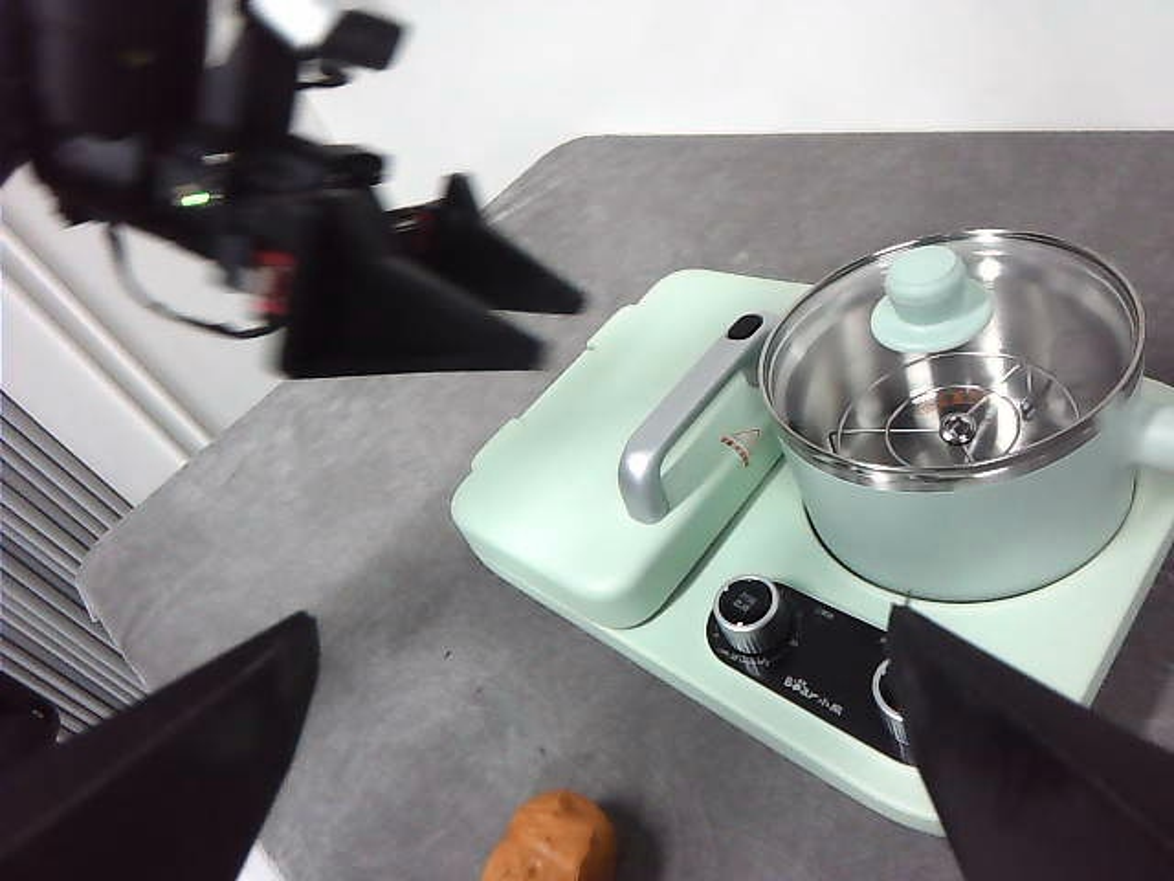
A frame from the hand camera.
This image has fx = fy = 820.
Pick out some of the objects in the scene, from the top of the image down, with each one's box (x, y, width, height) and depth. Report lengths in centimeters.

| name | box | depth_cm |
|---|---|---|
| glass pot lid | [759, 229, 384, 259] | 35.3 |
| light green electric cooker | [451, 231, 723, 602] | 45.6 |
| orange-brown bread | [481, 791, 135, 90] | 38.1 |

